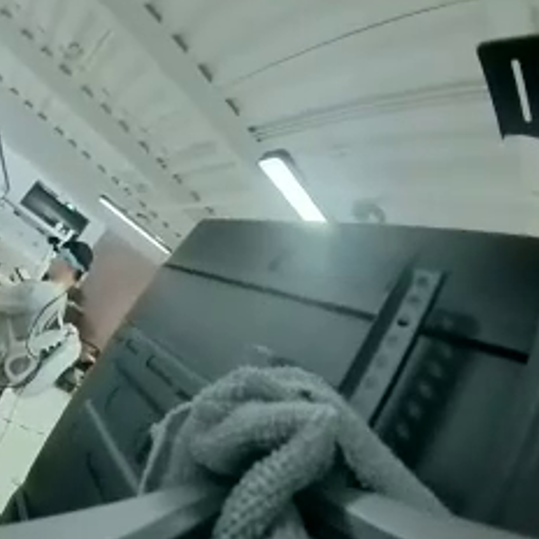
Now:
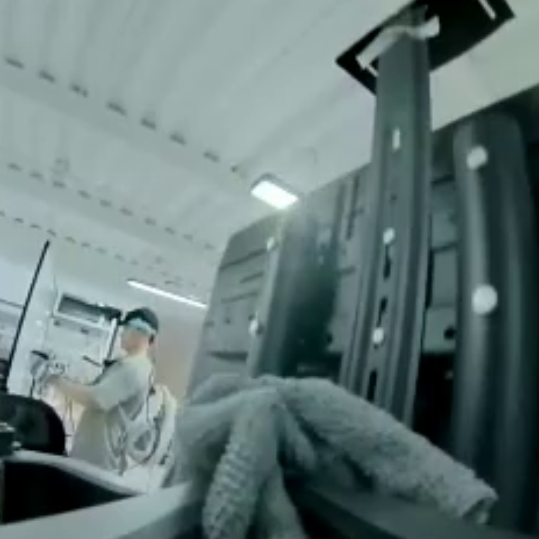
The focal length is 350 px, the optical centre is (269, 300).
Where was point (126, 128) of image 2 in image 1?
[155, 38]
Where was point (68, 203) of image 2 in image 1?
[68, 93]
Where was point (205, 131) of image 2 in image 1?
[237, 76]
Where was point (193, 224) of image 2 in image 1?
[188, 167]
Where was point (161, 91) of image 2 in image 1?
[209, 13]
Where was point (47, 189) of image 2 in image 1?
[52, 70]
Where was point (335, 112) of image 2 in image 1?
[388, 119]
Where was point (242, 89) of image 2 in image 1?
[298, 48]
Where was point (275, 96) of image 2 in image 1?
[329, 72]
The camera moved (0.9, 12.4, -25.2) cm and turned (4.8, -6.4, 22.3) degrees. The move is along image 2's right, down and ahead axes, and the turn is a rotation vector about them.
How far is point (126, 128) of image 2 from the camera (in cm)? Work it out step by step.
Match in image 1: (155, 38)
Lens distortion: too large to triangulate
Depth by eye ≈ 218.1 cm
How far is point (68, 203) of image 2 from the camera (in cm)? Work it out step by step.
Match in image 1: (68, 93)
Lens distortion: too large to triangulate
Depth by eye ≈ 333.0 cm
